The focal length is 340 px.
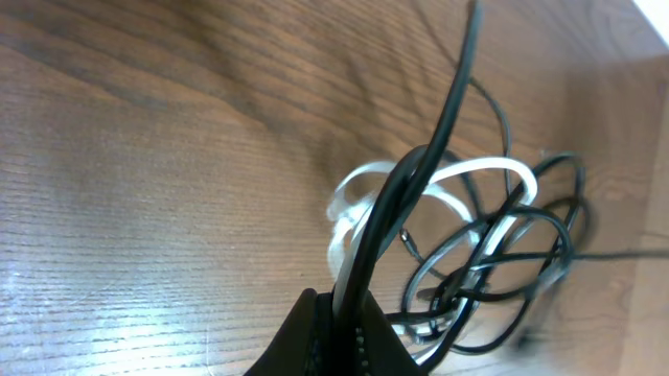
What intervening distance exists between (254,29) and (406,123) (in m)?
0.153

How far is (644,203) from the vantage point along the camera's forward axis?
2.490ft

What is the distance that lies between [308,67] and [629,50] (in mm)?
673

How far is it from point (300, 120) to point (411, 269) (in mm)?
187

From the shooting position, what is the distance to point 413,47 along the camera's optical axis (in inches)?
12.04

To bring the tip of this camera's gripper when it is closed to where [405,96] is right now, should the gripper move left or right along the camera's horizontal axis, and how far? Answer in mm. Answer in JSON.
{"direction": "right", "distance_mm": 62}

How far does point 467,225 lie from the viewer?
0.382m

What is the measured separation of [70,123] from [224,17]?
4.21 inches

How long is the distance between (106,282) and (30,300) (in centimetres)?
3.2

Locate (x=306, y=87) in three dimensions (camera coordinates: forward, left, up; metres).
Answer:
(0.250, 0.022, 0.075)

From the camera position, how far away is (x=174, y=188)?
0.207 metres

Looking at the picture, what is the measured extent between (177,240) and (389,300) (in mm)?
202

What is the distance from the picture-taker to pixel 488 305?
1.410 ft

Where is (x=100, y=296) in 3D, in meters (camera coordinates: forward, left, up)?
(0.192, 0.135, -0.061)

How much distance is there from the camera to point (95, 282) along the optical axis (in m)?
0.189

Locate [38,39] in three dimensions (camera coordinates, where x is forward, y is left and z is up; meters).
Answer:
(0.164, 0.146, 0.073)

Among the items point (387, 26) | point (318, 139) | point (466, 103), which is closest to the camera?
point (318, 139)

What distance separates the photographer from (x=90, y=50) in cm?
17.6

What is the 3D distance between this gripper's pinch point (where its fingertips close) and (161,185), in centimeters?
15.4

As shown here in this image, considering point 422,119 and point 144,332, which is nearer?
point 144,332

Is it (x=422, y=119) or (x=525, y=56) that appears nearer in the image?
(x=422, y=119)

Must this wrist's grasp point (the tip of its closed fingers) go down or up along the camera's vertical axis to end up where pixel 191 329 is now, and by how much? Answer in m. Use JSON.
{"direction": "down", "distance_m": 0.059}

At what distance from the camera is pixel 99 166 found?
7.26 inches

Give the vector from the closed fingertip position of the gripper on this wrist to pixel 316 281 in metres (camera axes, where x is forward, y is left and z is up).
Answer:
(0.179, 0.016, -0.041)

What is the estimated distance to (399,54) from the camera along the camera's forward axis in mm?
297

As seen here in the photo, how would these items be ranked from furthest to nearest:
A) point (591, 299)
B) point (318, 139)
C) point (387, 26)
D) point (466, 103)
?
point (591, 299), point (466, 103), point (387, 26), point (318, 139)

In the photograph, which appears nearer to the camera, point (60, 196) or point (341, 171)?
point (60, 196)
